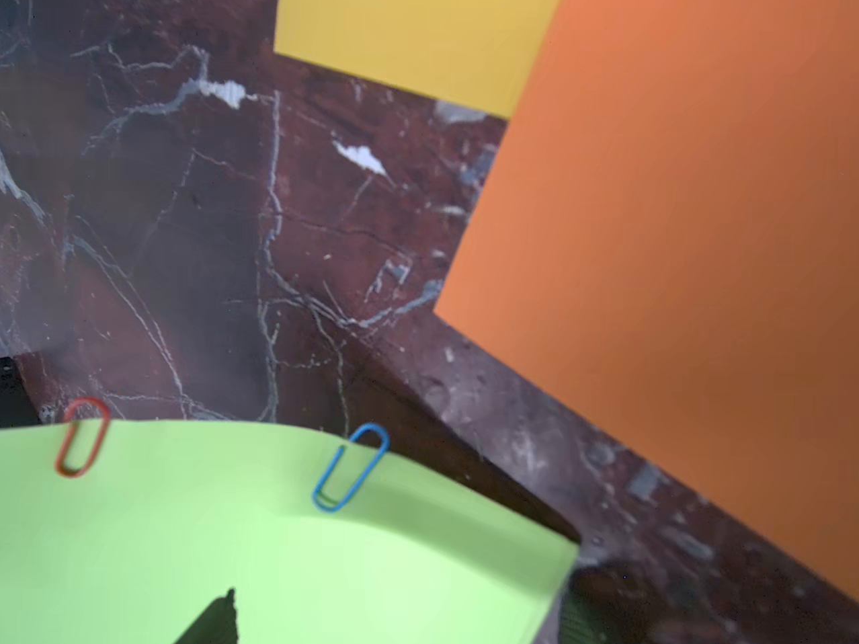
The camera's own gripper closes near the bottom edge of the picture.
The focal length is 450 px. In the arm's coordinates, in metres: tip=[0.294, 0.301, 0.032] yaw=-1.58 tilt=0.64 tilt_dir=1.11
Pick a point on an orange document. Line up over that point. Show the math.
Orange document: at (755, 257)
Spot straight below the gripper: (436, 579)
Offset right in the picture ≈ 0.051 m
Offset up in the picture ≈ 0.069 m
Picture right, in the arm's axes = (cos(yaw), sin(yaw)) = (cos(-1.58), sin(-1.58)) = (-0.009, -1.000)
Picture up, in the arm's axes = (-sin(yaw), cos(yaw)) = (1.000, -0.009)
Move = offset right · picture right + offset up · picture up = 0.051 · (-0.009, -1.000) + 0.069 · (1.000, -0.009) = (0.069, -0.052) m
Goal = tip + move = (0.294, 0.301) + (0.069, -0.052) = (0.363, 0.249) m
Length of the move = √(0.069² + (-0.052)²) = 0.086 m
Already lined up (within 0.02 m)? 0.086 ≥ 0.02, so no
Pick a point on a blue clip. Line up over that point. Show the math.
Blue clip: at (329, 507)
Spot straight below the gripper: (436, 579)
Offset right in the picture ≈ -0.032 m
Offset up in the picture ≈ 0.009 m
Picture right, in the arm's axes = (cos(yaw), sin(yaw)) = (cos(-1.58), sin(-1.58)) = (-0.009, -1.000)
Picture up, in the arm's axes = (-sin(yaw), cos(yaw)) = (1.000, -0.009)
Move = offset right · picture right + offset up · picture up = -0.032 · (-0.009, -1.000) + 0.009 · (1.000, -0.009) = (0.009, 0.032) m
Goal = tip + move = (0.294, 0.301) + (0.009, 0.032) = (0.303, 0.333) m
Length of the move = √(0.009² + 0.032²) = 0.033 m
Already lined up (within 0.02 m)? 0.033 ≥ 0.02, so no
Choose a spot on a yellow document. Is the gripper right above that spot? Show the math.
Yellow document: at (437, 30)
Spot straight below the gripper: (436, 579)
Offset right in the picture ≈ -0.002 m
Offset up in the picture ≈ 0.110 m
Picture right, in the arm's axes = (cos(yaw), sin(yaw)) = (cos(-1.58), sin(-1.58)) = (-0.009, -1.000)
Picture up, in the arm's axes = (-sin(yaw), cos(yaw)) = (1.000, -0.009)
Move = offset right · picture right + offset up · picture up = -0.002 · (-0.009, -1.000) + 0.110 · (1.000, -0.009) = (0.110, 0.001) m
Goal = tip + move = (0.294, 0.301) + (0.110, 0.001) = (0.404, 0.302) m
Length of the move = √(0.110² + 0.001²) = 0.110 m
Lined up (within 0.02 m)? 0.110 ≥ 0.02, so no
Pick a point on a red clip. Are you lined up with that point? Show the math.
Red clip: at (87, 400)
Spot straight below the gripper: (436, 579)
Offset right in the picture ≈ -0.207 m
Offset up in the picture ≈ 0.005 m
Picture right, in the arm's axes = (cos(yaw), sin(yaw)) = (cos(-1.58), sin(-1.58)) = (-0.009, -1.000)
Picture up, in the arm's axes = (-sin(yaw), cos(yaw)) = (1.000, -0.009)
Move = offset right · picture right + offset up · picture up = -0.207 · (-0.009, -1.000) + 0.005 · (1.000, -0.009) = (0.007, 0.207) m
Goal = tip + move = (0.294, 0.301) + (0.007, 0.207) = (0.301, 0.508) m
Length of the move = √(0.007² + 0.207²) = 0.207 m
Lined up (within 0.02 m)? 0.207 ≥ 0.02, so no
